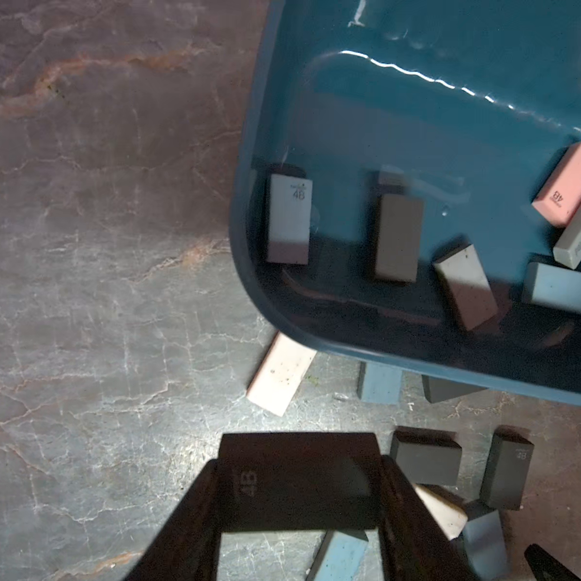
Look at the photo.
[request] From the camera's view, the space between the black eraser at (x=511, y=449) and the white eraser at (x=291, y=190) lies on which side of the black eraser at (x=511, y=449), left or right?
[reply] left
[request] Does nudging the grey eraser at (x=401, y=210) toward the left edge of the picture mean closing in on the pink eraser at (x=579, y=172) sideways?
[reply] no
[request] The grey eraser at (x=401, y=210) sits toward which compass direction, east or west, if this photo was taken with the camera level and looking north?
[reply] east
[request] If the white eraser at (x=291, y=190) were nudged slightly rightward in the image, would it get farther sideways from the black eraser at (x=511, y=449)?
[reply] no
